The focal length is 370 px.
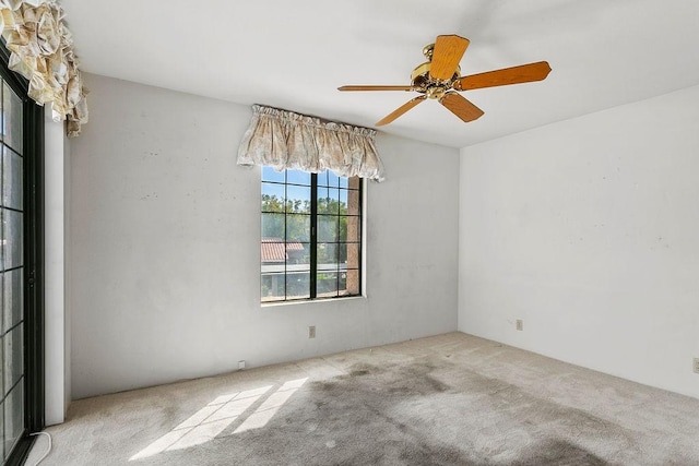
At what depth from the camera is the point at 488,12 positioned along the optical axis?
2.07 metres

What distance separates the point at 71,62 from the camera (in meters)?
2.32

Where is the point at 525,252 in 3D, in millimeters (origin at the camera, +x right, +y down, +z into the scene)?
(2057, 229, 4273)

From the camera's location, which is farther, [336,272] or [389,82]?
[336,272]

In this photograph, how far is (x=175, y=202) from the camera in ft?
10.4

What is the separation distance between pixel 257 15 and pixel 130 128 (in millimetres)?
1584

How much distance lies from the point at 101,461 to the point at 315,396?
142 centimetres

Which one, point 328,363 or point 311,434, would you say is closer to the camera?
point 311,434

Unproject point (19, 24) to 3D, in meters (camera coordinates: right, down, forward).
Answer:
(-1.41, -0.89, 1.56)

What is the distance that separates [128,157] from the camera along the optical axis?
9.85ft

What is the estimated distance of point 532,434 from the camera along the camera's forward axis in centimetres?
241

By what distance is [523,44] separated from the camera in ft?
7.90

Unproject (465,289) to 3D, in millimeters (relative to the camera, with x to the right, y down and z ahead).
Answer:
(1579, 771, 4973)

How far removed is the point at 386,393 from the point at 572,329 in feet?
7.23

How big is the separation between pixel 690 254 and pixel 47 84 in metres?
4.65

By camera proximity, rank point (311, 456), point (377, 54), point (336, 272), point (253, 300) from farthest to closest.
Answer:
1. point (336, 272)
2. point (253, 300)
3. point (377, 54)
4. point (311, 456)

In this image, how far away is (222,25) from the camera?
7.38 feet

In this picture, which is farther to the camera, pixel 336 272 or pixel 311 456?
pixel 336 272

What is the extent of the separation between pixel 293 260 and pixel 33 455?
2.37 meters

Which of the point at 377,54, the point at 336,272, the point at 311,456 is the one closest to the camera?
the point at 311,456

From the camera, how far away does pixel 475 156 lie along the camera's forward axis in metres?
4.87

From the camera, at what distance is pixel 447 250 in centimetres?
496

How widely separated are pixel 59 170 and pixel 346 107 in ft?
7.67
